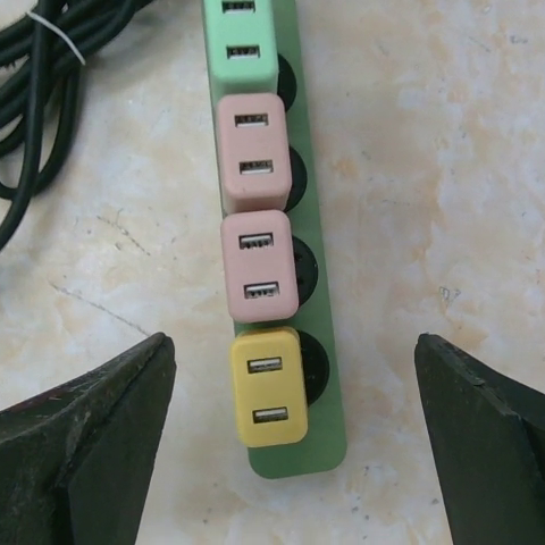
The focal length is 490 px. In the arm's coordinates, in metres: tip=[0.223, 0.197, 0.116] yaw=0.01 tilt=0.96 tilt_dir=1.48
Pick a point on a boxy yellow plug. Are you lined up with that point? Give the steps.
Boxy yellow plug: at (265, 351)
Going straight down, the gripper lands at: (286, 339)
Gap right in the picture ≈ -0.007 m
Gap up in the picture ≈ -0.004 m
Picture right, in the arm's axes = (cos(yaw), sin(yaw)) = (cos(0.01), sin(0.01)) = (1.000, 0.010)
Picture up, in the arm's axes = (-sin(yaw), cos(yaw)) = (-0.010, 1.000)
Move = gap right × picture right + gap up × picture up = -0.007 × (1.000, 0.010) + (-0.004) × (-0.010, 1.000) = (-0.007, -0.004) m
Target = tip + move = (0.223, 0.197) + (-0.007, -0.004) = (0.216, 0.193) m
Distance to move = √((-0.007)² + (-0.004)²) = 0.008 m
Lined up (within 0.02 m)? 0.008 < 0.02, so yes
